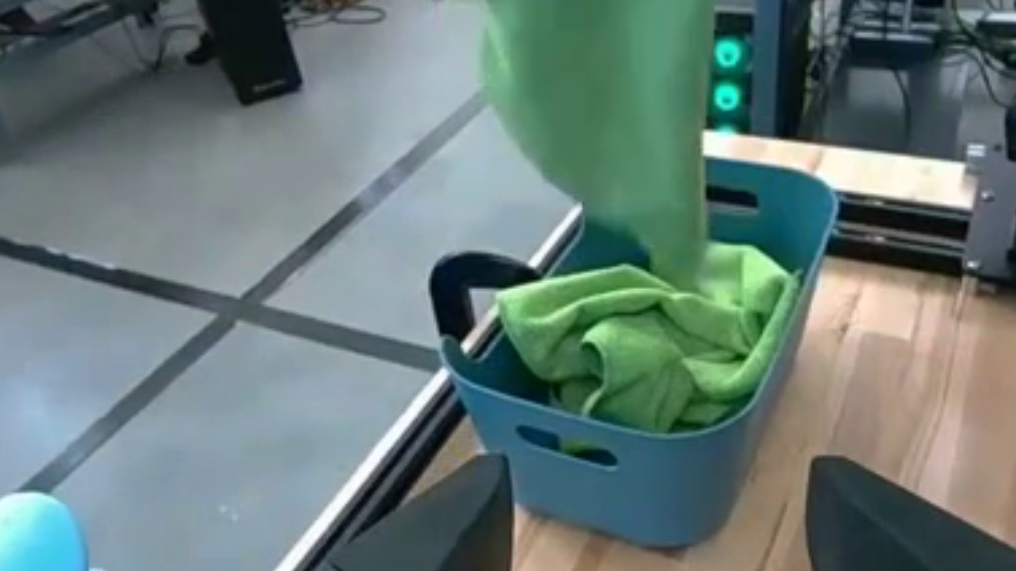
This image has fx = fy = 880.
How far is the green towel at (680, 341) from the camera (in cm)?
53.7
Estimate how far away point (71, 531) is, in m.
0.256
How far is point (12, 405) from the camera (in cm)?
199.3
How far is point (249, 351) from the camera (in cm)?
208.0
